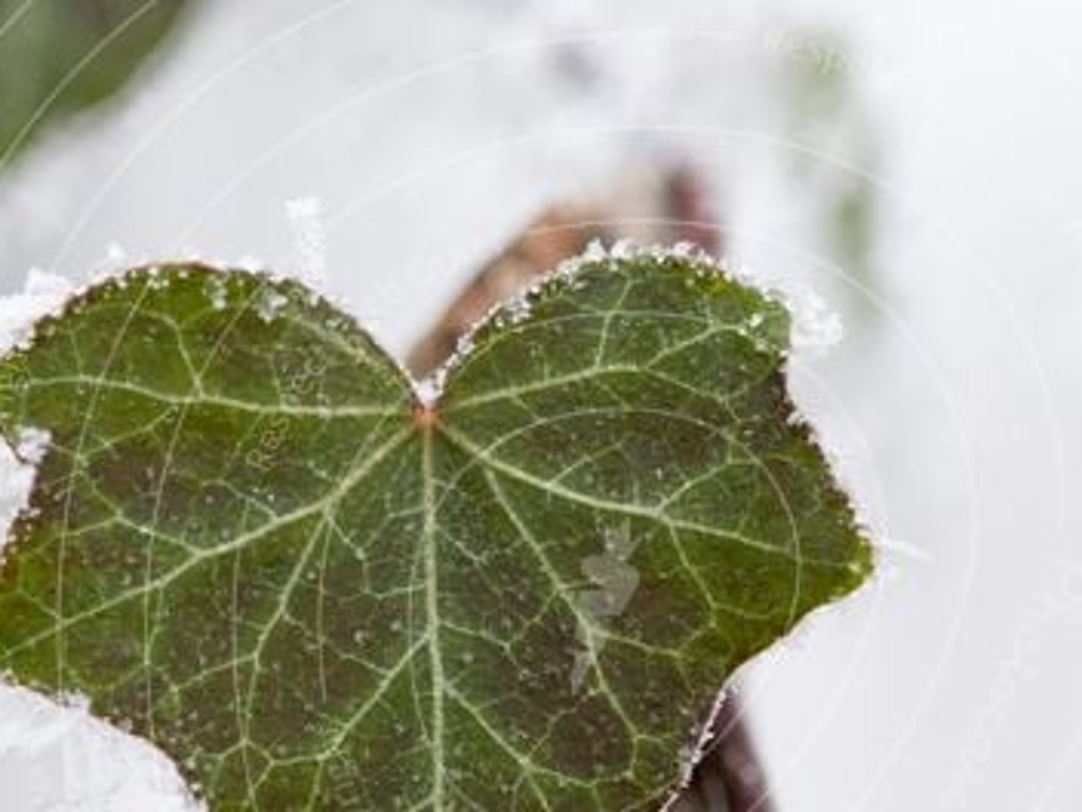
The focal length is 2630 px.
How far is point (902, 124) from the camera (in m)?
0.194
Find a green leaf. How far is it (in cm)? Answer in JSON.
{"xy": [413, 589], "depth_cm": 14.3}
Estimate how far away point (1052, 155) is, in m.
0.198
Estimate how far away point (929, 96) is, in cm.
19.5
